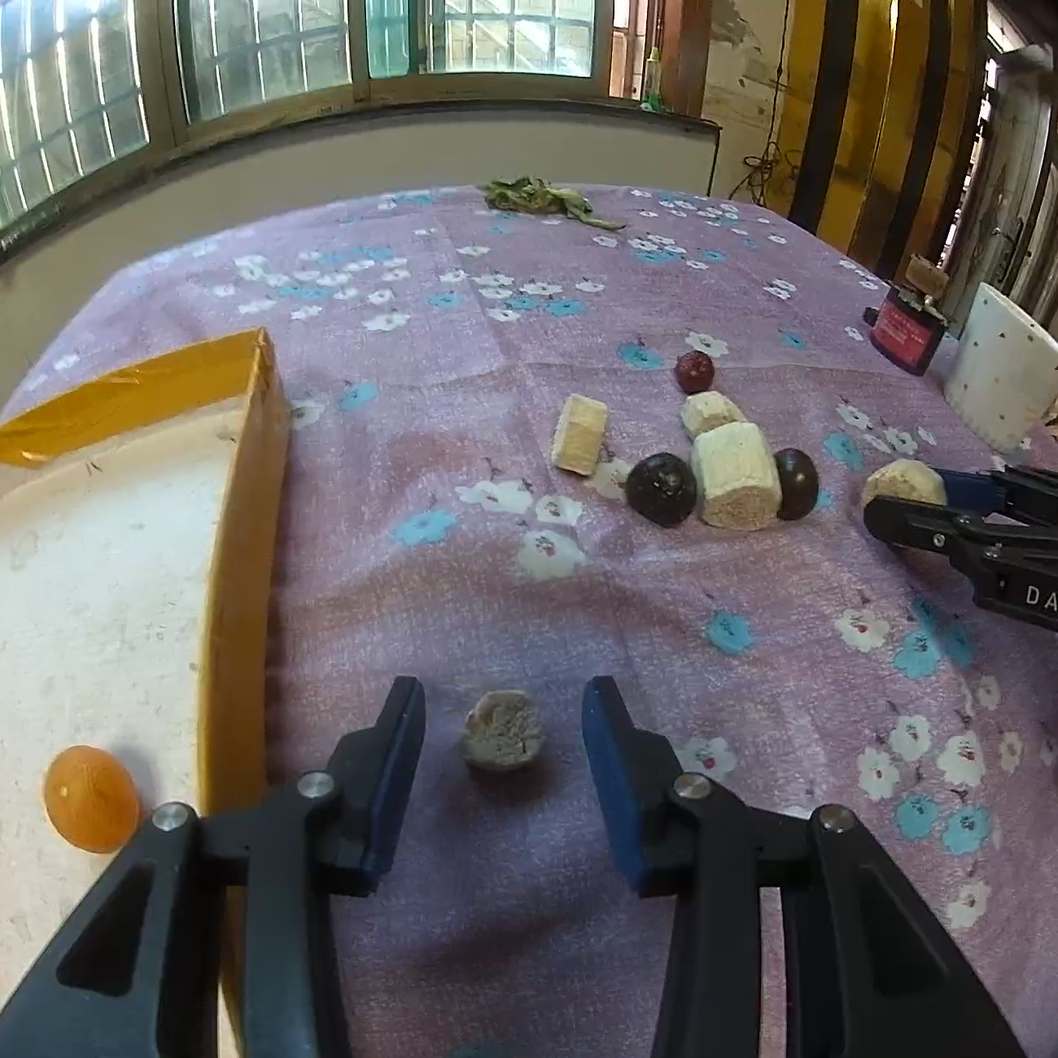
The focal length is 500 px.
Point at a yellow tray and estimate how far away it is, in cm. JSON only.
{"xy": [241, 522], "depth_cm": 13.2}
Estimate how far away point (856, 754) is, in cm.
12.1
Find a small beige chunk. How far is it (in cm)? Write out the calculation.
Pixel: (505, 731)
Edge pixels: (462, 731), (542, 731)
Apparent size = 542 − 462 = 80 px
True size ≈ 2.0 cm
Distance from the camera = focal length × true size ÷ apparent size = 500 × 2.0 ÷ 80 = 12.5 cm
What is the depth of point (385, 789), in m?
0.078
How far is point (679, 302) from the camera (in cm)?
28.7
